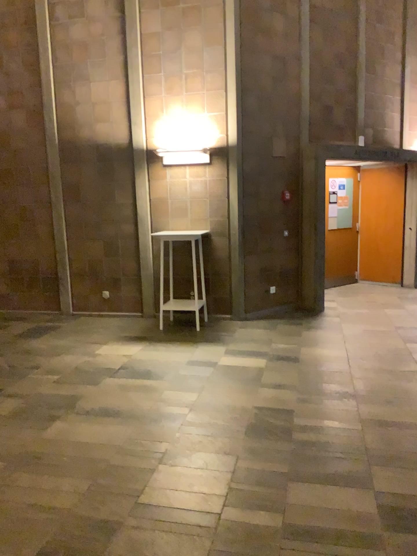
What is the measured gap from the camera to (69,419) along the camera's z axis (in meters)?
3.32

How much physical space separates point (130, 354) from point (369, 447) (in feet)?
8.55

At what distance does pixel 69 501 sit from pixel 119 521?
335mm

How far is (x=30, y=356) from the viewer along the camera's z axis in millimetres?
4785

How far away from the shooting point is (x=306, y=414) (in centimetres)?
332

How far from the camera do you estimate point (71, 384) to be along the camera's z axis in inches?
156

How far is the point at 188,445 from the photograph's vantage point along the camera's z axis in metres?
2.93

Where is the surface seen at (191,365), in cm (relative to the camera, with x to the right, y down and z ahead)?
(-16, 88, 438)

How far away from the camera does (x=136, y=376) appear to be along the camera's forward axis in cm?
412

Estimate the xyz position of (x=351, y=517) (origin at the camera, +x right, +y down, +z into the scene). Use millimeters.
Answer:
(699, 1187, 2238)

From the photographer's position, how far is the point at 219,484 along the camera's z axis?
253 centimetres

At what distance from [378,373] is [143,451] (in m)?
2.24

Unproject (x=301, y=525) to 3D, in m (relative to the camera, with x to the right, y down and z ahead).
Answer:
(0.45, 1.20, 2.18)

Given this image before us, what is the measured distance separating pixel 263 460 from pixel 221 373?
1428mm

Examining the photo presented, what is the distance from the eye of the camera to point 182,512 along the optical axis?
2.29 metres

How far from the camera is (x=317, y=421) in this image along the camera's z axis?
3217 millimetres
